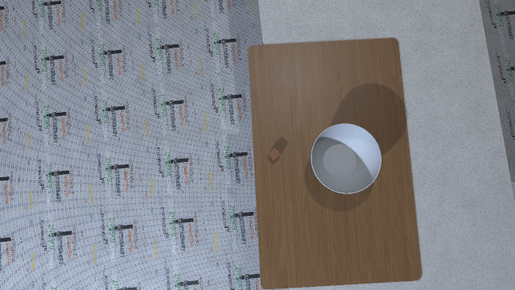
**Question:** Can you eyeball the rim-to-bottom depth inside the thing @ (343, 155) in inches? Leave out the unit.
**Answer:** 2.9

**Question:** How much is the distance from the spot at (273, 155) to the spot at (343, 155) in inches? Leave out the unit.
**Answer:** 7.1

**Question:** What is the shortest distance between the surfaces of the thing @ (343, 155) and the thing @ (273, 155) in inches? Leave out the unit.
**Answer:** 3.2

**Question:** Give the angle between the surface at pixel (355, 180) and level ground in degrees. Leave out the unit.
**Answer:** 53

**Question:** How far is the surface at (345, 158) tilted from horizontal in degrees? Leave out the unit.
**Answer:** 0

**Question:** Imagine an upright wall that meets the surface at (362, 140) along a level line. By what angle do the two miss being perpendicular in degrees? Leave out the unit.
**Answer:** 60

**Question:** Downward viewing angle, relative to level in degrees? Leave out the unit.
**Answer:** 83

